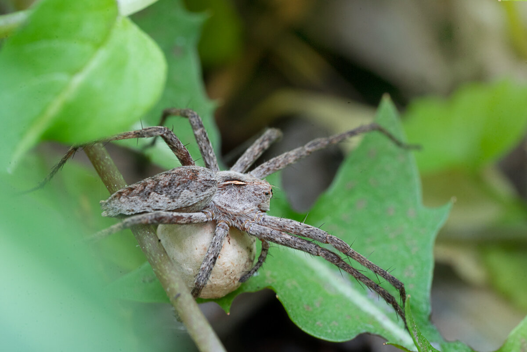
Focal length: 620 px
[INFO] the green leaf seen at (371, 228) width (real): 0.8 inches
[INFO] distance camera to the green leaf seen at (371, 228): 2.7 inches
